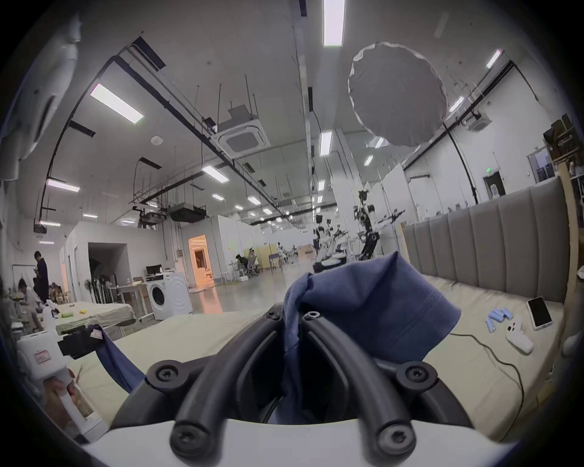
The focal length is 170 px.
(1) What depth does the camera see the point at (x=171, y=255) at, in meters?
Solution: 6.93
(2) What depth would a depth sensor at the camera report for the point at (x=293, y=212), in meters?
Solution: 8.55
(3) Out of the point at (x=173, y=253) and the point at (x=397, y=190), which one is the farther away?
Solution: point at (x=173, y=253)
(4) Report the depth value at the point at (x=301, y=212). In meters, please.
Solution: 8.33
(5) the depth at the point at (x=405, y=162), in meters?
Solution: 7.81
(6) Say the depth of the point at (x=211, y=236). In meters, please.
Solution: 7.48
